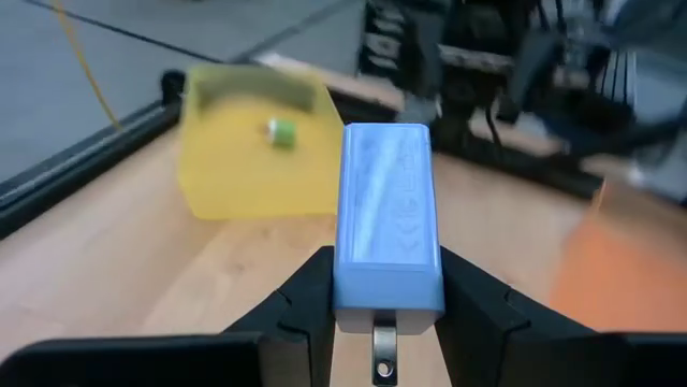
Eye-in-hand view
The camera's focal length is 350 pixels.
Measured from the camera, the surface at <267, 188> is 349 mm away.
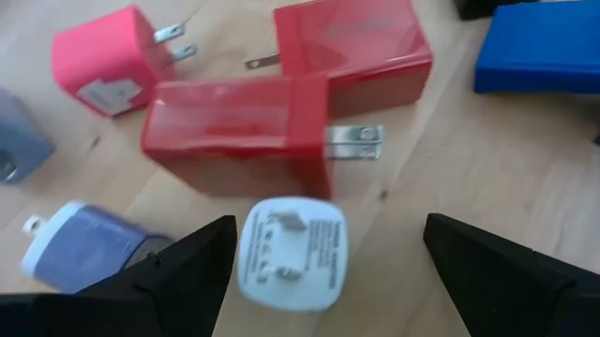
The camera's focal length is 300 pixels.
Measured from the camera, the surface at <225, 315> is 113 mm away.
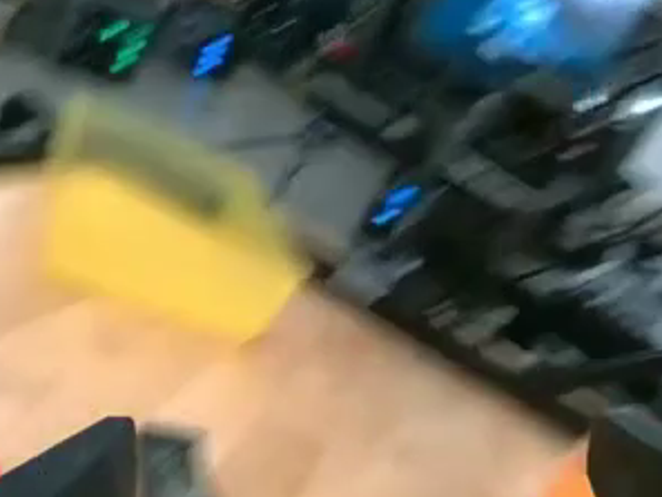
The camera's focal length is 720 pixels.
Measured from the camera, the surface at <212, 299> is 516 mm away.
